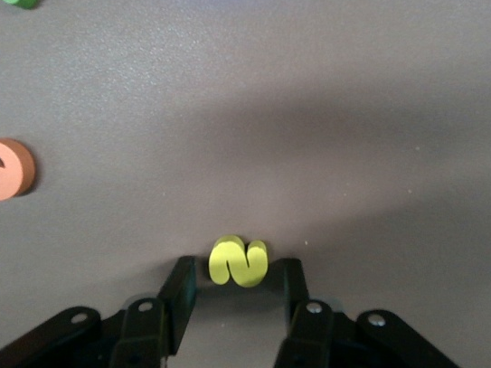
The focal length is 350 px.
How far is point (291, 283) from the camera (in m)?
0.134
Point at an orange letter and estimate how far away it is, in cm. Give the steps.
Position in the image: (0, 170)
Endpoints: (4, 138), (4, 200)
Size in pixels = 200 - 138 = 62 px
True size ≈ 2.5 cm
Depth = focal length · true size / size in pixels = 350 · 2.5 / 62 = 14.1 cm
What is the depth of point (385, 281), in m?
0.157
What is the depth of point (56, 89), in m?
0.144
